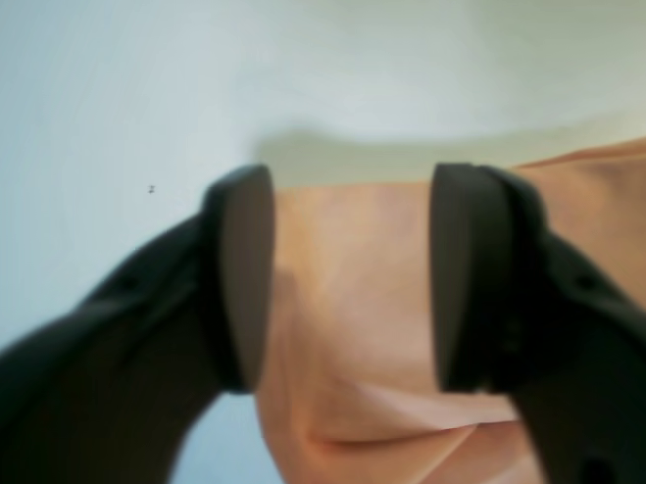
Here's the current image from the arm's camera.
The z-distance from the camera to pixel (598, 217) is 16.1 cm.
The z-distance from the camera to pixel (288, 236) is 18.0 cm.
The z-distance from the camera to pixel (576, 89) is 16.6 cm.
The z-distance from the camera to pixel (594, 68) is 16.5 cm.
The z-distance from the camera to pixel (561, 5) is 16.9 cm.
The z-distance from the camera to pixel (38, 2) is 20.8 cm.
